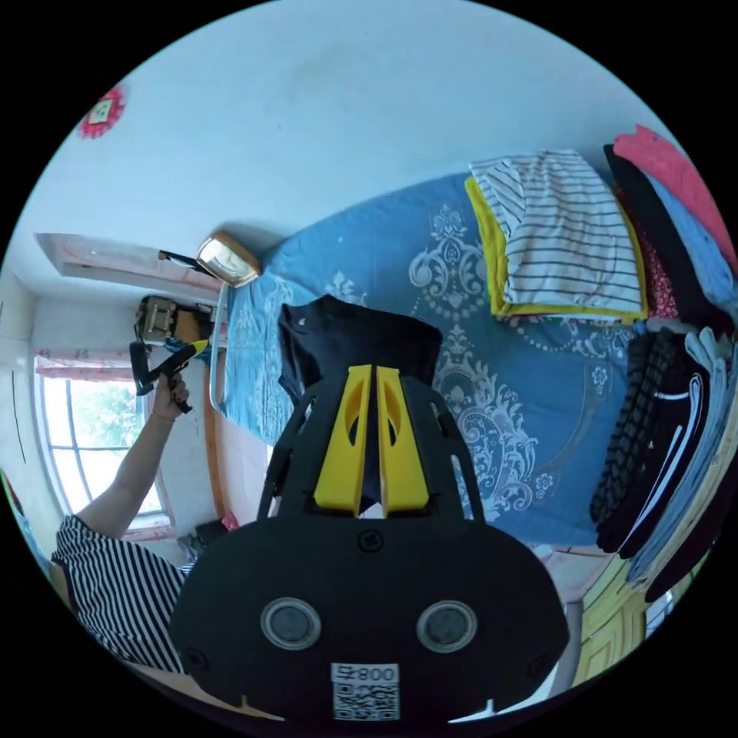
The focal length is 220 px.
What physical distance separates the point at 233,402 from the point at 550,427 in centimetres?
134.5

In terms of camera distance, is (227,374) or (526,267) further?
(227,374)

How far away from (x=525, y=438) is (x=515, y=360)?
0.511 feet

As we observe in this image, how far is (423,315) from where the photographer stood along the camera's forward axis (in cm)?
48.3

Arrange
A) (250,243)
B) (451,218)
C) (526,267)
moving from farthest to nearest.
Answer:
(250,243) → (451,218) → (526,267)

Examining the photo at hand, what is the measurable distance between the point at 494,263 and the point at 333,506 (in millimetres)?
390

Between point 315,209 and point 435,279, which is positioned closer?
point 435,279

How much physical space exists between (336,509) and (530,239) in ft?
1.27

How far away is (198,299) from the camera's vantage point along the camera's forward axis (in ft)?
5.51

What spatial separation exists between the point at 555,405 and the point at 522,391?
0.242 ft

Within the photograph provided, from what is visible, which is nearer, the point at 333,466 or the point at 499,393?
the point at 333,466

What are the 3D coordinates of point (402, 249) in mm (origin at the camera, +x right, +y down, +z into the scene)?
(85, -330, 515)

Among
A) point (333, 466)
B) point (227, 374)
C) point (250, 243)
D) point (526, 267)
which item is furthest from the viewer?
point (227, 374)

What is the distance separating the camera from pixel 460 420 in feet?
1.40

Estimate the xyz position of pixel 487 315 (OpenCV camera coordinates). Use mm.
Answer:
(244, -121, 400)

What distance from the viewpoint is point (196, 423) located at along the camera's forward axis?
2.53 meters

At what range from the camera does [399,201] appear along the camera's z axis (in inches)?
20.42

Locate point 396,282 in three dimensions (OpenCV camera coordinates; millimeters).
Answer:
(67, -235, 525)

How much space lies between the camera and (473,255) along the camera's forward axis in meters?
0.41

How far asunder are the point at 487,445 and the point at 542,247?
0.37 metres

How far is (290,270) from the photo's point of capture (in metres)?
0.79

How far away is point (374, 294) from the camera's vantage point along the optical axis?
22.10 inches

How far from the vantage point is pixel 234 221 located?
0.67 meters
